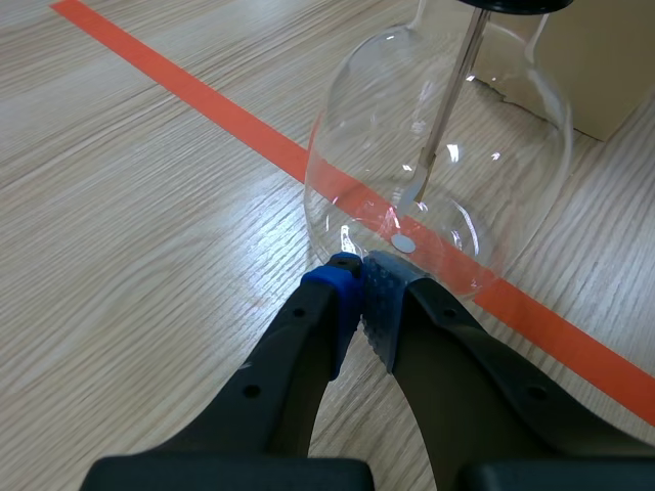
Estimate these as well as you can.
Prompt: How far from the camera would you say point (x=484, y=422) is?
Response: 3 inches.

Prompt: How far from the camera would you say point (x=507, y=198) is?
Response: 8 inches.

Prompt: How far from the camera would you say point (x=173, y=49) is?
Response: 11 inches.

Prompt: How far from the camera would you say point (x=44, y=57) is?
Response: 10 inches.

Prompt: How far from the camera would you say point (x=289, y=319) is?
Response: 4 inches.

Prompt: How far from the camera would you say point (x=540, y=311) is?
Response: 7 inches.

